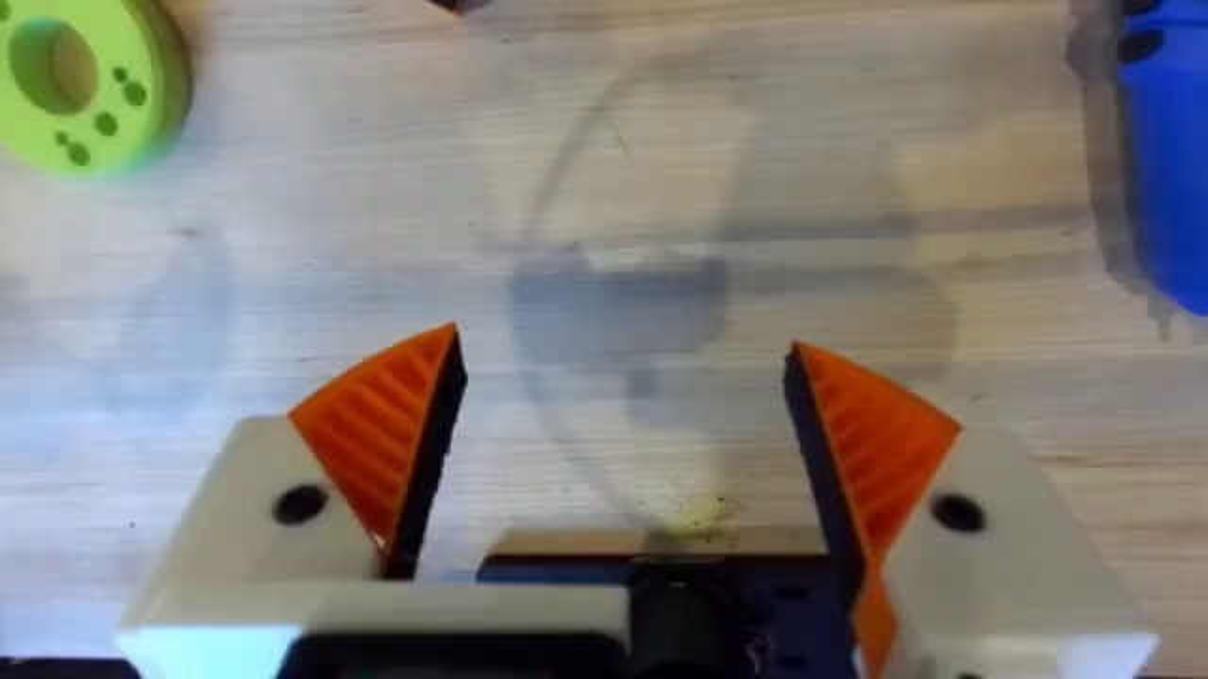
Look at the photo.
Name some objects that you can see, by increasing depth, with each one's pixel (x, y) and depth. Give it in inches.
- blue plastic object: [1163, 46], 9.3 in
- green plastic ring: [138, 106], 11.2 in

